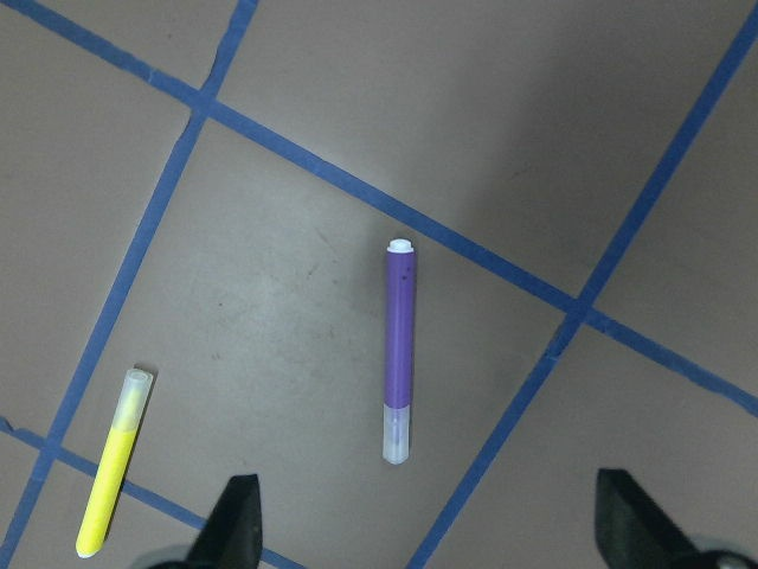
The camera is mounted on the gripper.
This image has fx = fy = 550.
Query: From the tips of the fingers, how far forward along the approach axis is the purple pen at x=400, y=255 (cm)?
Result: It's 15.1 centimeters.
